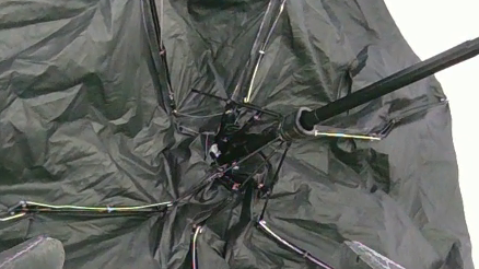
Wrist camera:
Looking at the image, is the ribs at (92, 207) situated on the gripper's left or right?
left

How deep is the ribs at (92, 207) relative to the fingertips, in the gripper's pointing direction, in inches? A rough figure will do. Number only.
6

